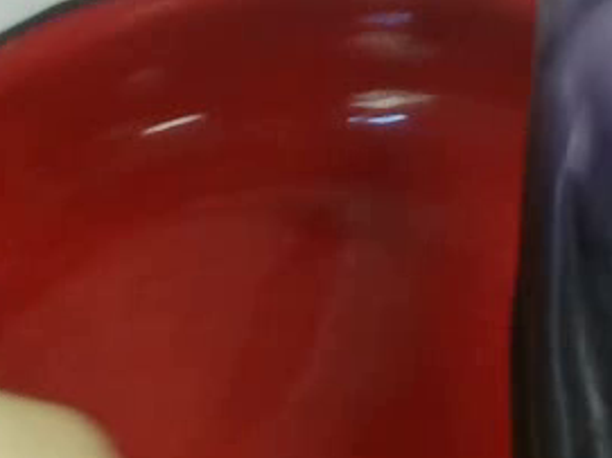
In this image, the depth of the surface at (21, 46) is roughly 10.5 inches.
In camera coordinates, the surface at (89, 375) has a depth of 11.0 inches.
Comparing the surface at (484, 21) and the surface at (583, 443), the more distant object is the surface at (484, 21).
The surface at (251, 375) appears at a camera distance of 10.9 inches.
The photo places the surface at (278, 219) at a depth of 11.2 inches.
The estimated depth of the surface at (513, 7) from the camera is 10.6 inches.
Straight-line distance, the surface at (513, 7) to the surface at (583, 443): 5.1 inches.
